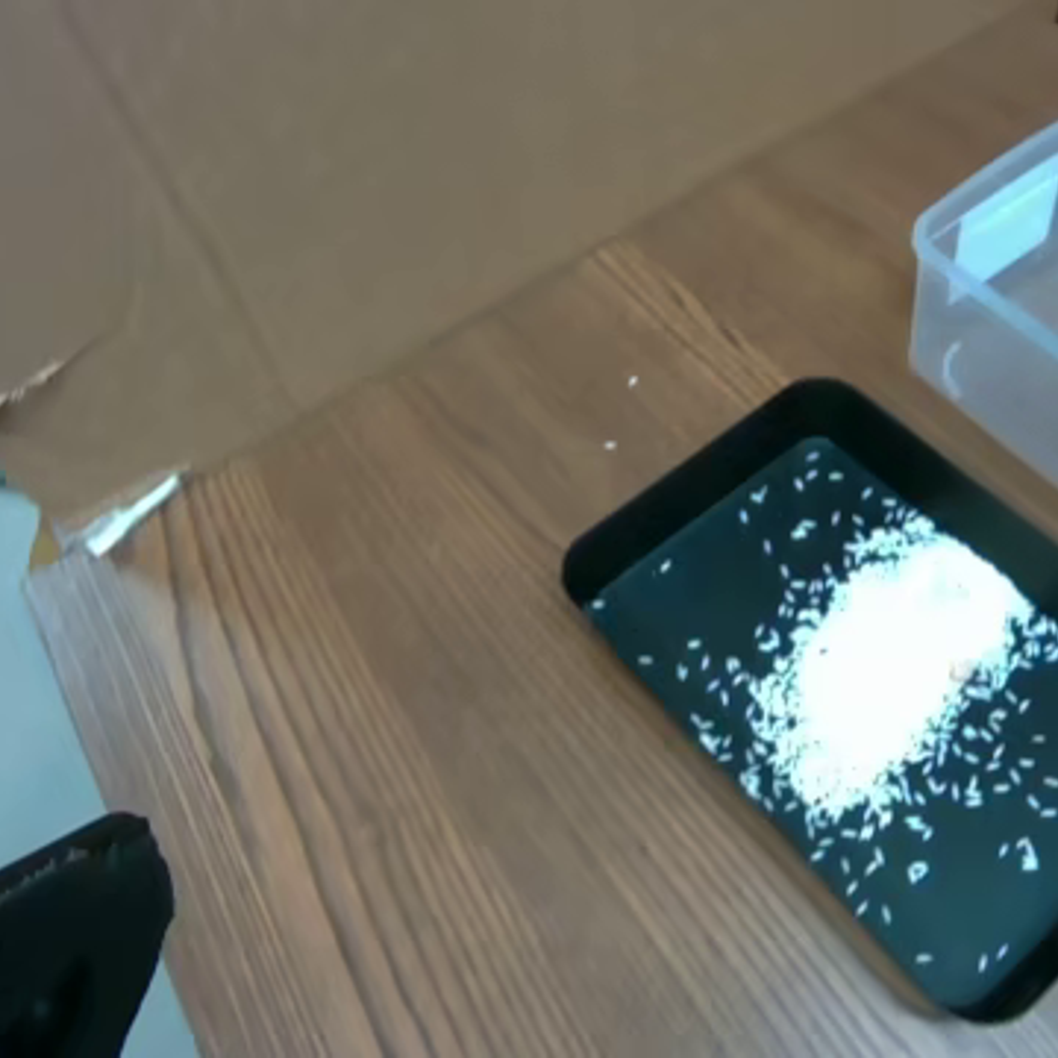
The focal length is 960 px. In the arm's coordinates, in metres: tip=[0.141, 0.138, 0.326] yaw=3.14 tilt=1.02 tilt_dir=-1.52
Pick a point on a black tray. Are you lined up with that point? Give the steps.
Black tray: pixel (815, 409)
Where the gripper would land if it went straight down: below the image
Offset right in the image ≈ 0.079 m
Offset up in the image ≈ 0.306 m
Image right, in the arm's axes = (cos(yaw), sin(yaw)) = (cos(3.14), sin(3.14)) = (-1.000, 0.002)
Image up, in the arm's axes = (-sin(yaw), cos(yaw)) = (-0.002, -1.000)
Move = offset right × image right + offset up × image up = 0.079 × (-1.000, 0.002) + 0.306 × (-0.002, -1.000) = (-0.080, -0.306) m
Target = tip + move = (0.141, 0.138) + (-0.080, -0.306) = (0.061, -0.168) m
Length of the move = √((-0.080)² + (-0.306)²) = 0.316 m
Lined up (within 0.02 m)? 0.316 ≥ 0.02, so no
